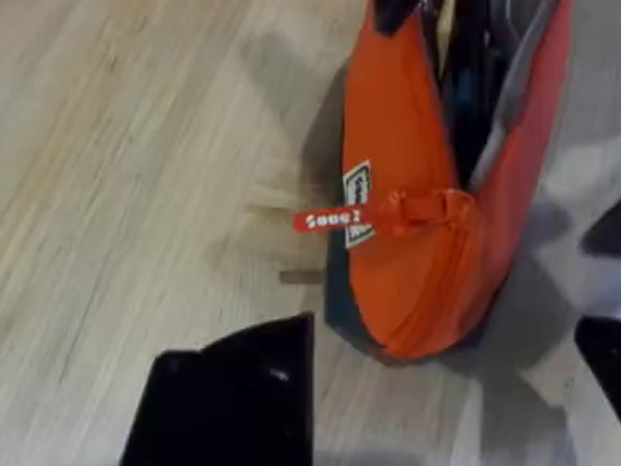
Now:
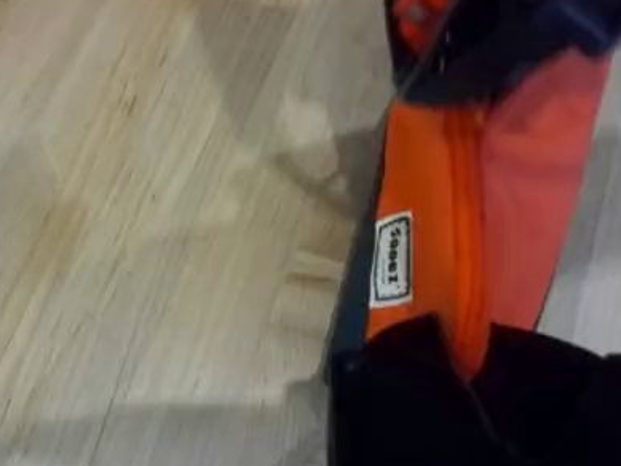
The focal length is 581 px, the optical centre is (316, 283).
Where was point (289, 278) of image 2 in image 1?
[248, 208]
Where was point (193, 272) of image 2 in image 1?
[163, 203]
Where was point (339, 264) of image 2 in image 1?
[294, 197]
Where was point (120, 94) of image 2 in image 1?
[103, 55]
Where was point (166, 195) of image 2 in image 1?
[141, 139]
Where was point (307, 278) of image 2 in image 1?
[264, 208]
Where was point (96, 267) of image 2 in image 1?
[77, 197]
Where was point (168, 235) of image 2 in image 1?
[141, 172]
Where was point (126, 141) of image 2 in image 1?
[108, 93]
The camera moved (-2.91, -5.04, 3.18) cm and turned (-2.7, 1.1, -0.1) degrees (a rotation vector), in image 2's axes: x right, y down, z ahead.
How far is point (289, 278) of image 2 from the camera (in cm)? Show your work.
Same point in image 1: (248, 208)
Lens distortion: small
With the camera's turn undone = (248, 208) rotated by (2.7, -1.1, 0.1) degrees = (236, 180)
Disparity in y = 180 − 278 = -98 px
Pixels from centre = 180 − 283 = -103 px
Depth = (focal length × move down − pixels from centre × move ahead) ÷ disparity = (581 × (-5.04) − (-103) × 3.18) ÷ (-98) = (-2928.24 − (-327.54)) ÷ (-98) = -2600.7 ÷ (-98) = 26.5 cm
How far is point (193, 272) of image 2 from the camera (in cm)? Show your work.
Same point in image 1: (163, 203)
Lens distortion: small
With the camera's turn undone = (163, 203) rotated by (2.7, -1.1, 0.1) degrees = (150, 174)
Disparity in y = 174 − 272 = -98 px
Pixels from centre = 174 − 283 = -109 px
Depth = (focal length × move down − pixels from centre × move ahead) ÷ disparity = (581 × (-5.04) − (-109) × 3.18) ÷ (-98) = (-2928.24 − (-346.62)) ÷ (-98) = -2581.62 ÷ (-98) = 26.3 cm
